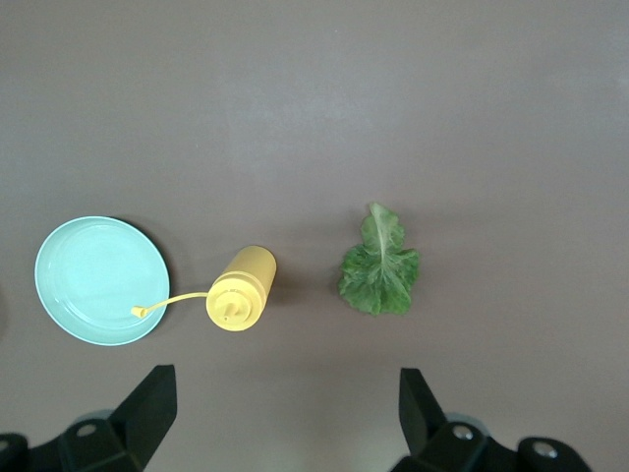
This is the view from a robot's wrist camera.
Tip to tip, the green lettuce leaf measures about 0.157 m.
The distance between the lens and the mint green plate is 0.576 m.
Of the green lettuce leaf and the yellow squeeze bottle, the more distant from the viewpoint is the green lettuce leaf.
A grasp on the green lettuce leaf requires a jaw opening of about 0.110 m.
